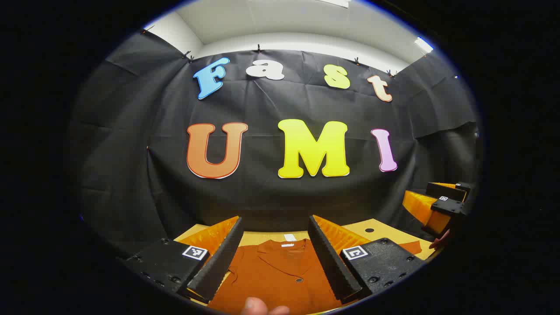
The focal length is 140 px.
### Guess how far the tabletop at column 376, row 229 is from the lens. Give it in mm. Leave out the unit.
502

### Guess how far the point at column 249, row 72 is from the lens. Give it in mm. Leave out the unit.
644

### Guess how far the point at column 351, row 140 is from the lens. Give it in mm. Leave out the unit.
614

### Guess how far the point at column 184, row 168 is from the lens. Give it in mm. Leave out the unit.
569

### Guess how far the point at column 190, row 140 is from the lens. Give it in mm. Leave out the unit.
587

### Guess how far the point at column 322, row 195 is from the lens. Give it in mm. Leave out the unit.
594

